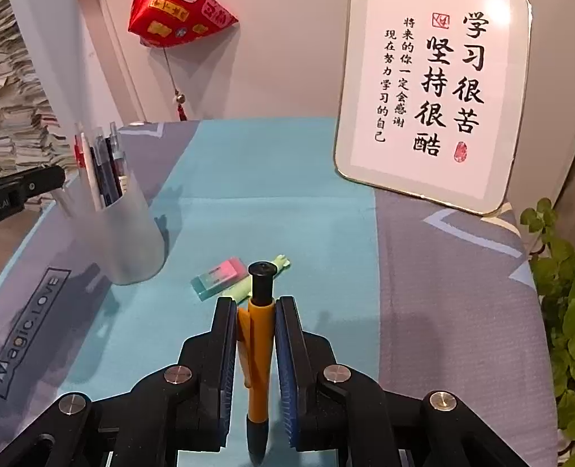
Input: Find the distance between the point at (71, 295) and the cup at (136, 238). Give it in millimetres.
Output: 109 millimetres
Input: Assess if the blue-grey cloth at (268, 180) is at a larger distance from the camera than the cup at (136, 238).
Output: yes
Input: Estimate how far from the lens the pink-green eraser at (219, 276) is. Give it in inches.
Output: Its depth is about 11.7 inches.
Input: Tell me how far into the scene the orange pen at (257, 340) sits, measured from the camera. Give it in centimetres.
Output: About 11.8 centimetres from the camera.
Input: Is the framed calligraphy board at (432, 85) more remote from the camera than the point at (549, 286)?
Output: no
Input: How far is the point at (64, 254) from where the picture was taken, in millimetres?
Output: Depth: 343 millimetres.
